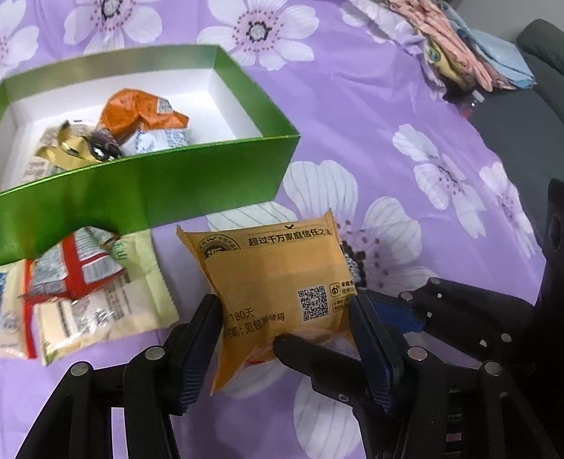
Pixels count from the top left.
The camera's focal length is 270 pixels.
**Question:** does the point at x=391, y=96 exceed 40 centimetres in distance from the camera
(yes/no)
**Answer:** Yes

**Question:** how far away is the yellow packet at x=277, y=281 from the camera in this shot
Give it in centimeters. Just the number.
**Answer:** 11.7

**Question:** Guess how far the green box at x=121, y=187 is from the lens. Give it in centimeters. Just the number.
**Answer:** 14.3

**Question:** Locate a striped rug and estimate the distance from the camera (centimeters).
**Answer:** No striped rug in this image

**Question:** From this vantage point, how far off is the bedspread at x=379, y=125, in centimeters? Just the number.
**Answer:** 39.9

